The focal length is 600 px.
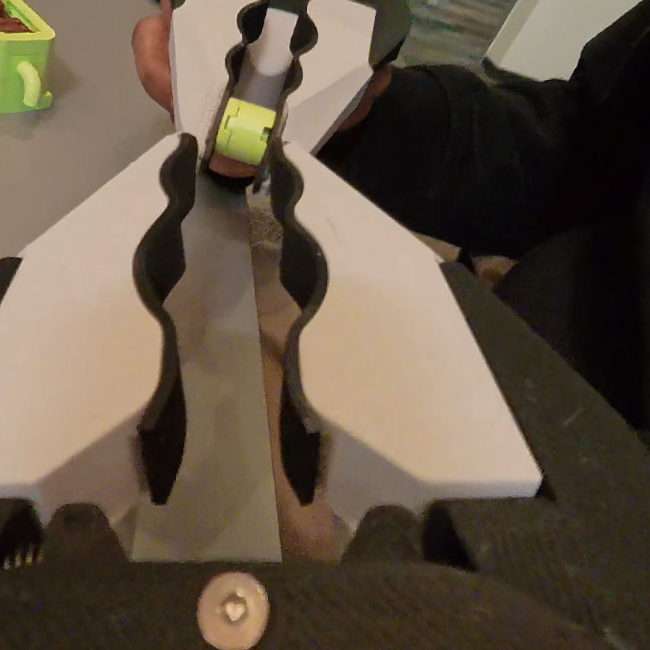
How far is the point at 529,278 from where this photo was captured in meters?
0.325

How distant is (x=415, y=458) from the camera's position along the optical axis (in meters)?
0.073

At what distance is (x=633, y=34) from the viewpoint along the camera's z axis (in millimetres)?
323

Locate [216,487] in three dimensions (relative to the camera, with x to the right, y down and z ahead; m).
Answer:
(-0.034, 0.047, 0.195)

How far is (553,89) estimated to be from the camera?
0.367m

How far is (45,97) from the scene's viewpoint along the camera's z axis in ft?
0.904

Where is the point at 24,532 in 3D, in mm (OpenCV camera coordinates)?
(-31, 20, 63)

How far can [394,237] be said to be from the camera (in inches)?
4.00

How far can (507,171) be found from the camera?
355mm

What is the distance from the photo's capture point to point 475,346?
0.282 feet

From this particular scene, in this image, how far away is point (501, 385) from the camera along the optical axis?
0.082m
